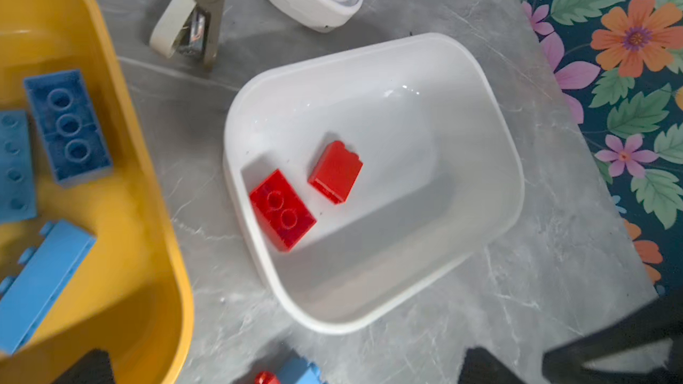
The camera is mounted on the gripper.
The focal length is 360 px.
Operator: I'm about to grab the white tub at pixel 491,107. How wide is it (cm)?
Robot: 16.5 centimetres
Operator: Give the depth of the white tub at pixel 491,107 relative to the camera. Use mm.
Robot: 313 millimetres
